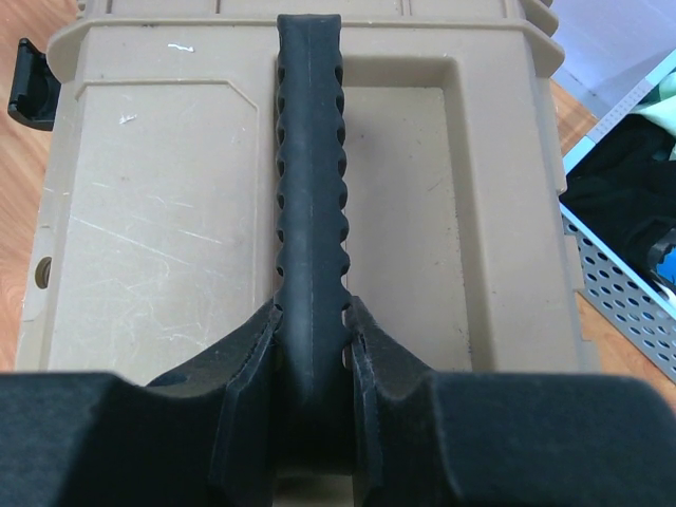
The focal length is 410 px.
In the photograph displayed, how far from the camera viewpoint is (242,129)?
0.161m

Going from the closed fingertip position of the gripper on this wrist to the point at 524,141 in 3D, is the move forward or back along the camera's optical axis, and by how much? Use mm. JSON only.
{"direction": "forward", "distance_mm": 25}

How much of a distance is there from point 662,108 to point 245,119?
0.369 metres

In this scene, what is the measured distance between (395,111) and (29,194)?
368 mm

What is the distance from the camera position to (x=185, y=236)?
0.496 ft

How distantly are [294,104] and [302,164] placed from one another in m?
0.019

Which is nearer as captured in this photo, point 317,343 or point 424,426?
point 424,426

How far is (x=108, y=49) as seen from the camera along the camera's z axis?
0.171 metres

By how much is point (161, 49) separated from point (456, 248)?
5.83 inches

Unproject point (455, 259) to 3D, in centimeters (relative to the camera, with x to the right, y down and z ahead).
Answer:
(4.9, 0.4, 16.8)

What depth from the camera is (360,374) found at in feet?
0.267

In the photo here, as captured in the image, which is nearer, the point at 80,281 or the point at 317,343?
the point at 317,343

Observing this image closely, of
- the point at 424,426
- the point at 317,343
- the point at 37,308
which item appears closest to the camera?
the point at 424,426

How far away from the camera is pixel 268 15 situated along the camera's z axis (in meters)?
0.172

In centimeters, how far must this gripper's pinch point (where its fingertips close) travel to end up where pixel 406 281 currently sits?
3.9

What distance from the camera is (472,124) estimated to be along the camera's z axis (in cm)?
17.5

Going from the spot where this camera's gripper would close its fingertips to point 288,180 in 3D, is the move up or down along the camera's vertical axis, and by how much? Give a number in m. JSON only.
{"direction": "up", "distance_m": 0.038}

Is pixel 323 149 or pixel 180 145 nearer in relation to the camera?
pixel 323 149

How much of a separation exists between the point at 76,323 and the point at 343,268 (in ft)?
0.340

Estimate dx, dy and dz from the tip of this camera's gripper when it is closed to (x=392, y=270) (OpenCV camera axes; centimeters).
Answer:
(2.9, -1.1, 1.6)

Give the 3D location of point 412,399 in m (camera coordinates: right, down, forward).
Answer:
(0.008, 0.015, 0.041)

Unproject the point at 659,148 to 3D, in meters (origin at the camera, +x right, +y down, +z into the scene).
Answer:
(0.281, -0.088, 0.352)

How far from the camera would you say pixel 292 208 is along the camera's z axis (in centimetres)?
10.7

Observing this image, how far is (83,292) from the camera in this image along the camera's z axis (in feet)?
0.481

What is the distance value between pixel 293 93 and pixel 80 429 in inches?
3.95

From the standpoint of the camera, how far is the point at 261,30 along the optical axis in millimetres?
172

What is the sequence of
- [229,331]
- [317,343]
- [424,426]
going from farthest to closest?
[229,331]
[317,343]
[424,426]
